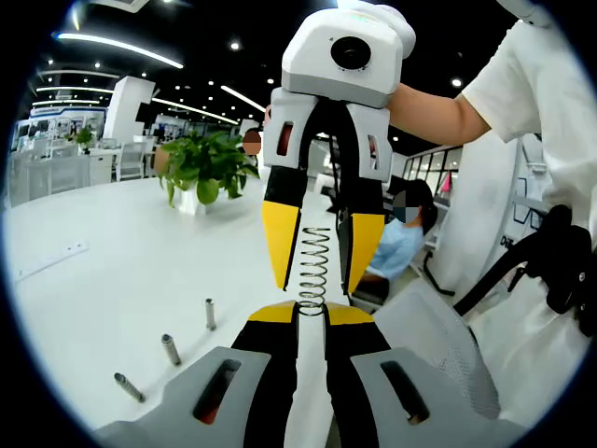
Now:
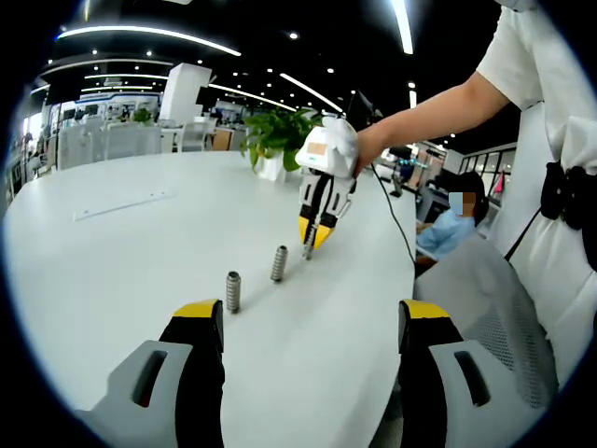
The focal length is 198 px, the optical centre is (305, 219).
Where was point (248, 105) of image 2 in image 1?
[191, 120]
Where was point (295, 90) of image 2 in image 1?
[236, 102]
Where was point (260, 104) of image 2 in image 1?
[203, 117]
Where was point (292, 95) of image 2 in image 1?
[233, 108]
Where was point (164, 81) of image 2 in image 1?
[110, 95]
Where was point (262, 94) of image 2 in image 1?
[204, 108]
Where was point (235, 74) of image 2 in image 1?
[177, 87]
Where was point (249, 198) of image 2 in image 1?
[160, 245]
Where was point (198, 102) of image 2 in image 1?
[138, 119]
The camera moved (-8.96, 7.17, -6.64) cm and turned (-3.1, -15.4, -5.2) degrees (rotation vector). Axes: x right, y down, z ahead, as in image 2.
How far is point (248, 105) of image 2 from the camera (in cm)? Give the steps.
In image 1: (191, 120)
Lens distortion: too large to triangulate
Depth ~ 560.8 cm
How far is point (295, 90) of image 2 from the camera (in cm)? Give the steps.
In image 1: (236, 102)
Lens distortion: too large to triangulate
Depth ~ 538.5 cm
